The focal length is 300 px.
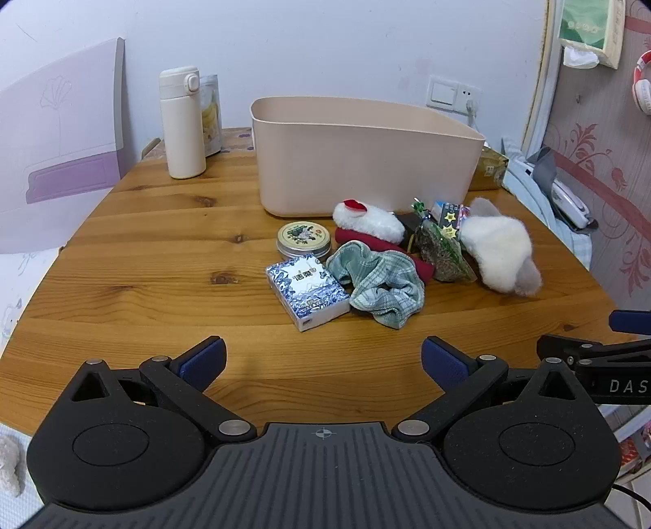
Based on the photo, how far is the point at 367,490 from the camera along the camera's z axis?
0.140 feet

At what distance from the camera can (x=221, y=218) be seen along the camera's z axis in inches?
13.74

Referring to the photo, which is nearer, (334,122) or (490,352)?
(490,352)

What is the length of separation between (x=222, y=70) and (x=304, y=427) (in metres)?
0.765

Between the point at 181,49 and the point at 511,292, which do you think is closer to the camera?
the point at 511,292

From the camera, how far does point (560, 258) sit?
1.130 feet

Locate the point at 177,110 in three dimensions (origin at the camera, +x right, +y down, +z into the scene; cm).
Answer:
(-21.3, -22.7, 36.2)

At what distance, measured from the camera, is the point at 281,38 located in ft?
1.828

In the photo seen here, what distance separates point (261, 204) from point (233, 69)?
1.511ft

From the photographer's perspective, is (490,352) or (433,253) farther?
(433,253)

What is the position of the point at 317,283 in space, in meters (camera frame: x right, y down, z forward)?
(-0.005, 0.013, 0.241)

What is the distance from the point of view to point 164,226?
13.06 inches

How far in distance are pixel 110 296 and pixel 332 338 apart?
0.214 m

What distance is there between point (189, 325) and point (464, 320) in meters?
0.235

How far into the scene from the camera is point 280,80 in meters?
0.627

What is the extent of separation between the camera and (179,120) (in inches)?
14.69

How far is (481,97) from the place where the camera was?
69.4 centimetres

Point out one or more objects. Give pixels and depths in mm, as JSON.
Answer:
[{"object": "tabletop", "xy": [162, 252], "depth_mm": 293}, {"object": "bin", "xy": [366, 159], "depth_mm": 302}]
